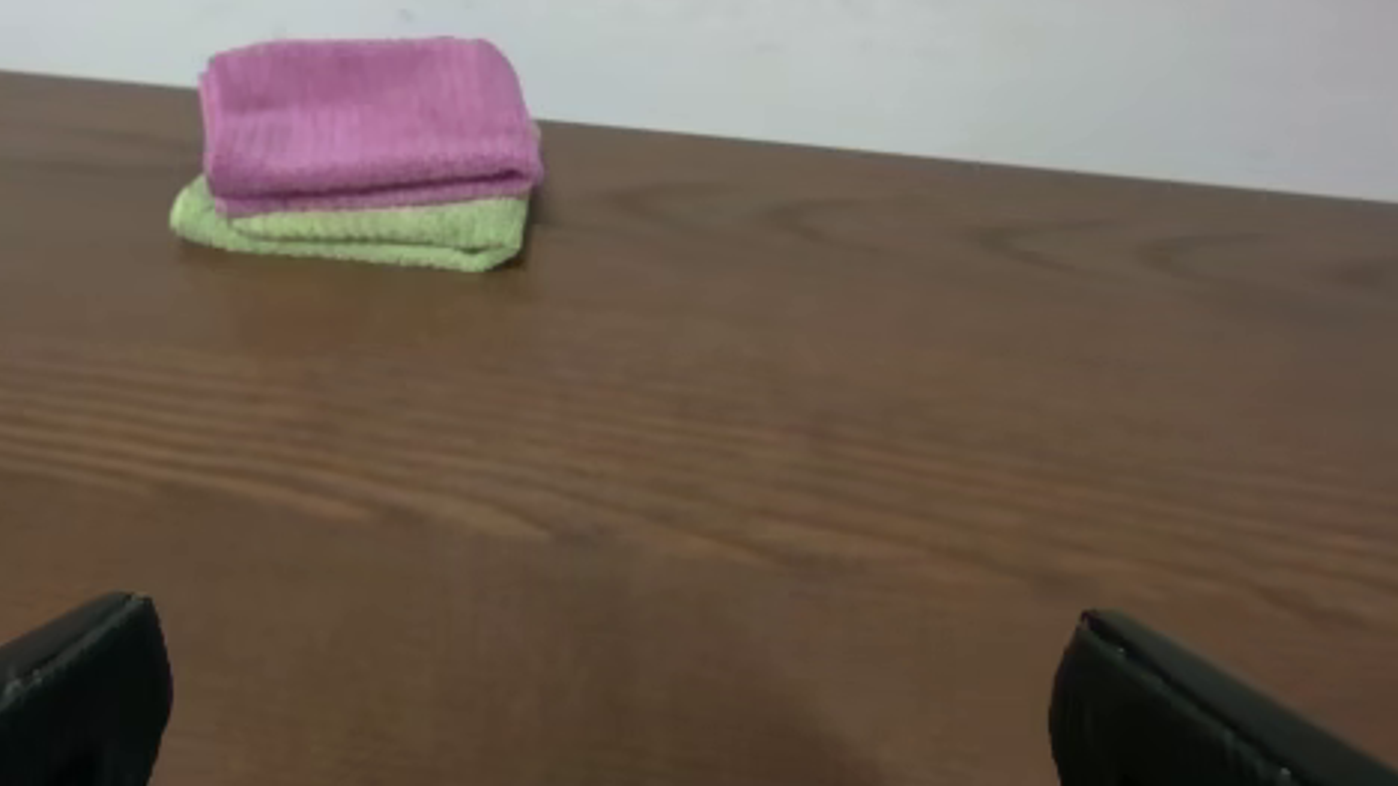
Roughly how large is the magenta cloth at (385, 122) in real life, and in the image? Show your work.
Real span ~ 15.1 cm
Opposite edges: (208, 131), (527, 115)
Apparent span = sqrt((527 - 208)**2 + (131 - 115)**2) = 319 px
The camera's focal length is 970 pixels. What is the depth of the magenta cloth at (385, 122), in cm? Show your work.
Depth = focal length * real span / apparent span = 970 * 15.1 / 319 = 45.9 cm
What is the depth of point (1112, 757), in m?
0.085
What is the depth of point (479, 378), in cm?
39.7
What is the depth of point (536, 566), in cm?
31.5
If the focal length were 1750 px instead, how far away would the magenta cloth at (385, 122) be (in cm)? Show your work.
Depth = focal length * real span / apparent span = 1750 * 15.1 / 319 = 82.8 cm
